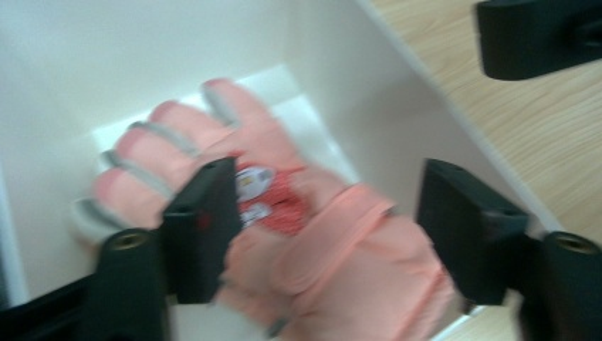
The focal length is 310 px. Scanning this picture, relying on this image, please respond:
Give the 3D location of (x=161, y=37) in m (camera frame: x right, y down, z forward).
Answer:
(-0.112, -0.106, 0.245)

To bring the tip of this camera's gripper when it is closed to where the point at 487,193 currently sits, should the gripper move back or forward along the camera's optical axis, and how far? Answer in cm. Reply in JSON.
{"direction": "back", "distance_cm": 3.7}

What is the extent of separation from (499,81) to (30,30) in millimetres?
453

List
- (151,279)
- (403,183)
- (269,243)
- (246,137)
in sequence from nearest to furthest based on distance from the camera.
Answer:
1. (151,279)
2. (269,243)
3. (246,137)
4. (403,183)

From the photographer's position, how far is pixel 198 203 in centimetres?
7.2

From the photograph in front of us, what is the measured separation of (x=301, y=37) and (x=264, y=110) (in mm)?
134

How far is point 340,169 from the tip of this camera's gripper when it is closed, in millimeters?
188

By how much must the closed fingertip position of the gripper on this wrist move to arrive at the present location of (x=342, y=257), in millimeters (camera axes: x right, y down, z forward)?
(10, 33, 29)

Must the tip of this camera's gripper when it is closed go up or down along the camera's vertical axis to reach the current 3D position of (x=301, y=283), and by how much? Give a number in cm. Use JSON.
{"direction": "down", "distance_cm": 3.8}

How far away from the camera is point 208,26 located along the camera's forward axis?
10.21 inches

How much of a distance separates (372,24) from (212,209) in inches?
6.92

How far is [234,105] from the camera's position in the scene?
189mm

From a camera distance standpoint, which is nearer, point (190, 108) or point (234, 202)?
point (234, 202)

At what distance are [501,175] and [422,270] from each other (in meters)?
0.066

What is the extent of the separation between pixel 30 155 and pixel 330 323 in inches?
6.91

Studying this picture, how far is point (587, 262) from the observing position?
0.196ft

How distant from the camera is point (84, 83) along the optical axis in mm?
241

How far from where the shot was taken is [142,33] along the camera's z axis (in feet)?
0.768

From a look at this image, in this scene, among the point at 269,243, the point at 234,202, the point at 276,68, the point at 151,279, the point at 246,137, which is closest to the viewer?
the point at 151,279

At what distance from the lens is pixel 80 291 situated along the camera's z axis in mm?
60

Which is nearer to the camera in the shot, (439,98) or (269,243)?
(269,243)

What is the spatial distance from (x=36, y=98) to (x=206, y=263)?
0.692 ft

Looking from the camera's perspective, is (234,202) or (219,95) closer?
(234,202)

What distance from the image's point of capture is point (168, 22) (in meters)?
0.238

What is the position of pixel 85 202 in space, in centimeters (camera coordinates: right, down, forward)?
(-12.2, 1.8, 17.3)

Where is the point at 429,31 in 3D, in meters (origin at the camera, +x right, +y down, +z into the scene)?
(0.168, -0.181, 0.400)

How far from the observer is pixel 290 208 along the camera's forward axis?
161 mm
